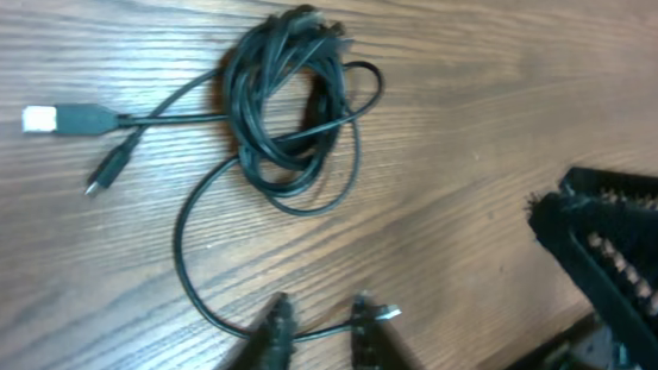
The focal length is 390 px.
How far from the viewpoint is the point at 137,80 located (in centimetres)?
22.2

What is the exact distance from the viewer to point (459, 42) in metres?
0.353

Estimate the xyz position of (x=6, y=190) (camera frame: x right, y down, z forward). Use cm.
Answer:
(-16.5, 0.3, 19.6)

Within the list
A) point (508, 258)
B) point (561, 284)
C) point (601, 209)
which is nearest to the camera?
point (601, 209)

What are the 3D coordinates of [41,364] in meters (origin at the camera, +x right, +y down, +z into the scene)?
(-0.155, 0.097, 0.207)

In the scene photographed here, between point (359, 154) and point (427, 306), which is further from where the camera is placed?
point (427, 306)

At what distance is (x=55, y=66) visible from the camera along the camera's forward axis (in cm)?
20.2

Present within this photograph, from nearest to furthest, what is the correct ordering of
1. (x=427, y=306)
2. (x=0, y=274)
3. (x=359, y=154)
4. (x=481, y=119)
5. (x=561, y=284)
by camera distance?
(x=0, y=274) < (x=359, y=154) < (x=427, y=306) < (x=481, y=119) < (x=561, y=284)

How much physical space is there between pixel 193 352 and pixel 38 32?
20.4 cm

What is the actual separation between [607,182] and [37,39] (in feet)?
1.036

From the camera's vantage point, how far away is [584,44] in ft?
1.505

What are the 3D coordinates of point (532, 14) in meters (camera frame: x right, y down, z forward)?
(0.216, -0.181, 0.405)

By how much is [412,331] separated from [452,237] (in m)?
0.092

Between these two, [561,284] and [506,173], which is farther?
[561,284]

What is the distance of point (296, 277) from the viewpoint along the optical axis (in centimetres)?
28.1

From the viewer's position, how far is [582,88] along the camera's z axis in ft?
1.508

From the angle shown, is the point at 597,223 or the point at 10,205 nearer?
the point at 597,223

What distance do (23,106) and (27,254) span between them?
7.7 cm

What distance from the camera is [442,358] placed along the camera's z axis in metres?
0.360

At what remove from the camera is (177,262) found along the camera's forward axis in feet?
0.782

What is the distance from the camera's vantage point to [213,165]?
24.7cm

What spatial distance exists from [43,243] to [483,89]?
0.367 meters

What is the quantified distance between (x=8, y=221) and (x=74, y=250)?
0.033 m
